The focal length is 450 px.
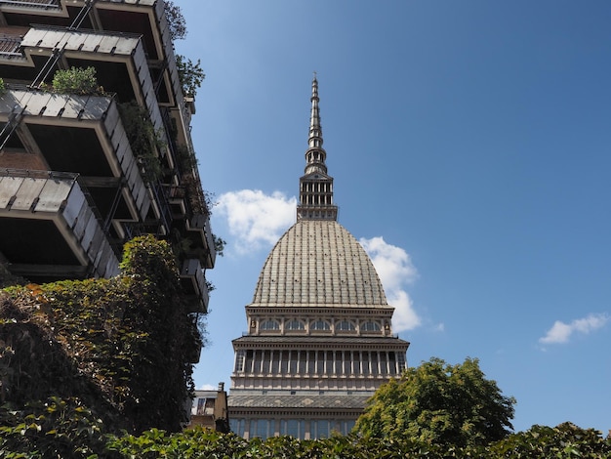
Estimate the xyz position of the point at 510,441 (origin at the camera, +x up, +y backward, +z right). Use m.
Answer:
(-3.84, -8.16, 3.72)

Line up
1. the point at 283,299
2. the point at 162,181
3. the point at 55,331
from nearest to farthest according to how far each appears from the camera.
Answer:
1. the point at 55,331
2. the point at 162,181
3. the point at 283,299

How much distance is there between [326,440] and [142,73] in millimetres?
17324

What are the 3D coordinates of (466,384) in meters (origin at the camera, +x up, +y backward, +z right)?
(-9.03, -26.31, 9.37)

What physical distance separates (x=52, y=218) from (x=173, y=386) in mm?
6628

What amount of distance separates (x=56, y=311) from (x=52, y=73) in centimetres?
1297

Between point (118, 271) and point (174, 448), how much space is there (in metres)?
13.2

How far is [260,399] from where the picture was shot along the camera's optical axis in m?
63.1

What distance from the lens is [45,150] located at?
17703 millimetres

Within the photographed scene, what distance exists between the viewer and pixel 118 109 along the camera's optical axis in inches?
703

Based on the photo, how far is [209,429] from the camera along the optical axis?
8.40 metres

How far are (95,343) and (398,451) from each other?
797cm

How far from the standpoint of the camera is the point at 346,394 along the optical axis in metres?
66.2

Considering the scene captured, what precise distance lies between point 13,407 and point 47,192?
9328 mm

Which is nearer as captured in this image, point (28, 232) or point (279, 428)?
point (28, 232)

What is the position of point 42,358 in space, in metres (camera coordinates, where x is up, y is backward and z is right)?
(-2.52, -8.79, -5.13)

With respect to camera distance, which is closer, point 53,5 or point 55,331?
point 55,331

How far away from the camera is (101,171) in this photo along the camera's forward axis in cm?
1805

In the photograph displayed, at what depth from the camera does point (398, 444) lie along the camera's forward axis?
7.91 meters

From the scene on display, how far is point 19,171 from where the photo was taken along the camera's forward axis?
15.4 m

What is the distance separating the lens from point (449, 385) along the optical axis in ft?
86.5

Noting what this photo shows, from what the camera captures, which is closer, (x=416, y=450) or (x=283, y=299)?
(x=416, y=450)

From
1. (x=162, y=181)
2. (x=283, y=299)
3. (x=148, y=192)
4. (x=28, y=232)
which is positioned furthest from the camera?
(x=283, y=299)
